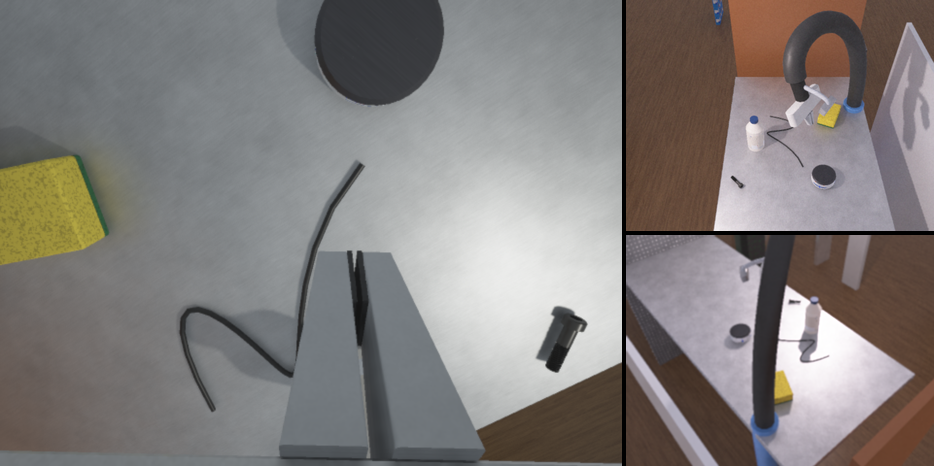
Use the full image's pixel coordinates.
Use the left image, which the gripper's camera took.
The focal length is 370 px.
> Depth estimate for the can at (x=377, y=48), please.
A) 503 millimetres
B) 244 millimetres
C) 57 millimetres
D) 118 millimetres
B
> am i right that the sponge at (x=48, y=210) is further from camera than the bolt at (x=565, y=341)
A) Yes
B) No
B
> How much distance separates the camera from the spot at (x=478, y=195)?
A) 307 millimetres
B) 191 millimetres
A
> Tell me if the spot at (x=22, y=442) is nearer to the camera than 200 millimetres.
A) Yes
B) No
B
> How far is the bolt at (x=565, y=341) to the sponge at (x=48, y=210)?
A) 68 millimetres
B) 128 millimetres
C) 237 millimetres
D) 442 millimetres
D
